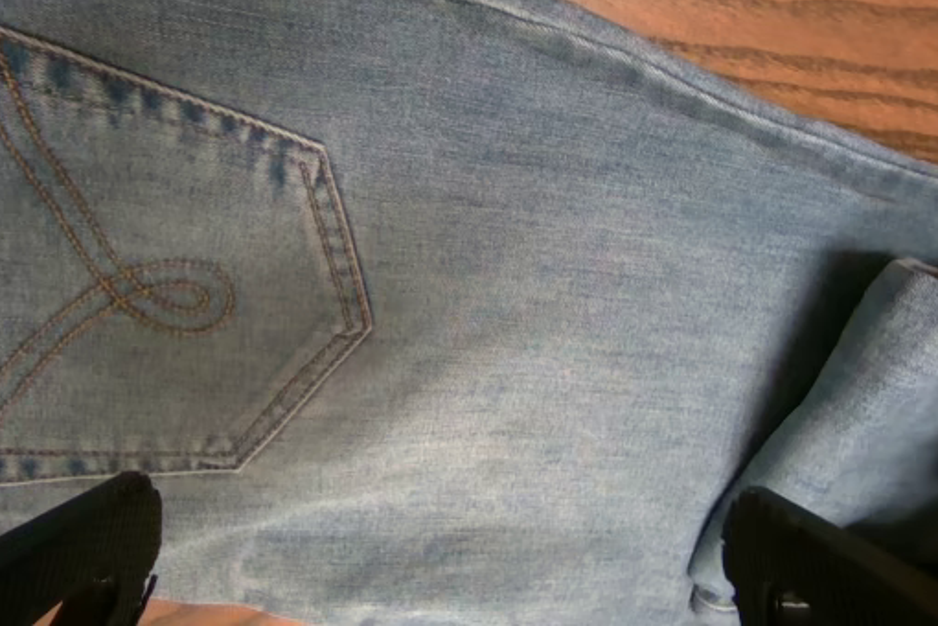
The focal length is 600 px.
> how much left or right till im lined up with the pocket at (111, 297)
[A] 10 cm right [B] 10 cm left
B
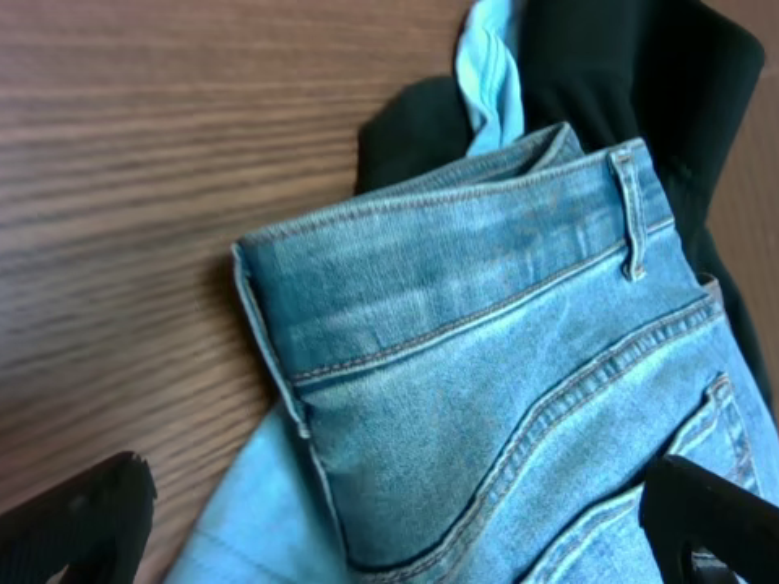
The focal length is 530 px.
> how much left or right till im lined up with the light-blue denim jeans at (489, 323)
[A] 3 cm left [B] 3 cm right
B
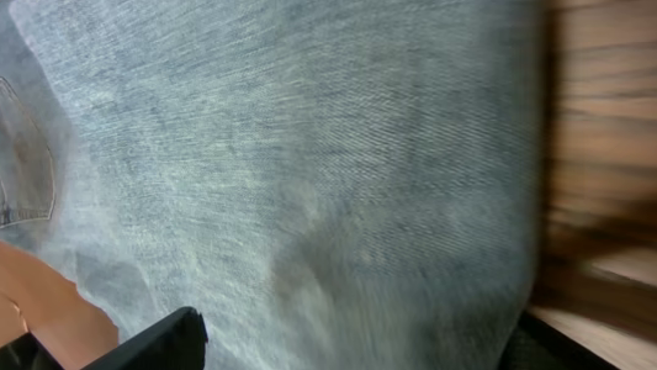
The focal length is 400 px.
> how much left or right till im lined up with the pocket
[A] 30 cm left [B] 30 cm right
A
